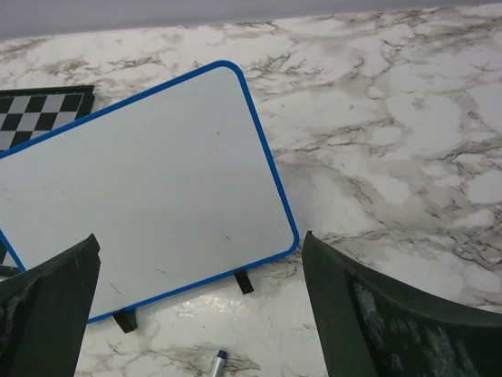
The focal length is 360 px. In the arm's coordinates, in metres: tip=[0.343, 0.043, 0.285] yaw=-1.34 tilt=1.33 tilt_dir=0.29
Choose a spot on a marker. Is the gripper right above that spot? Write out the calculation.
Marker: pixel (221, 359)
Spot straight below the gripper: (273, 322)
Gap right in the picture ≈ -0.057 m
Gap up in the picture ≈ -0.036 m
Picture right, in the arm's axes = (cos(yaw), sin(yaw)) = (cos(-1.34), sin(-1.34)) = (0.229, -0.973)
Picture up, in the arm's axes = (-sin(yaw), cos(yaw)) = (0.973, 0.229)
Move = gap right × picture right + gap up × picture up = -0.057 × (0.229, -0.973) + (-0.036) × (0.973, 0.229) = (-0.048, 0.047) m
Target = tip + move = (0.343, 0.043) + (-0.048, 0.047) = (0.295, 0.090) m
Distance to move = √((-0.048)² + 0.047²) = 0.067 m
Lined up (within 0.02 m)? 0.067 ≥ 0.02, so no
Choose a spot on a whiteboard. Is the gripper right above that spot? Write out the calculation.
Whiteboard: pixel (167, 173)
Spot straight below the gripper: (273, 322)
Gap right in the picture ≈ -0.081 m
Gap up in the picture ≈ 0.133 m
Picture right, in the arm's axes = (cos(yaw), sin(yaw)) = (cos(-1.34), sin(-1.34)) = (0.229, -0.973)
Picture up, in the arm's axes = (-sin(yaw), cos(yaw)) = (0.973, 0.229)
Move = gap right × picture right + gap up × picture up = -0.081 × (0.229, -0.973) + 0.133 × (0.973, 0.229) = (0.111, 0.109) m
Target = tip + move = (0.343, 0.043) + (0.111, 0.109) = (0.454, 0.152) m
Distance to move = √(0.111² + 0.109²) = 0.156 m
Lined up (within 0.02 m)? 0.156 ≥ 0.02, so no
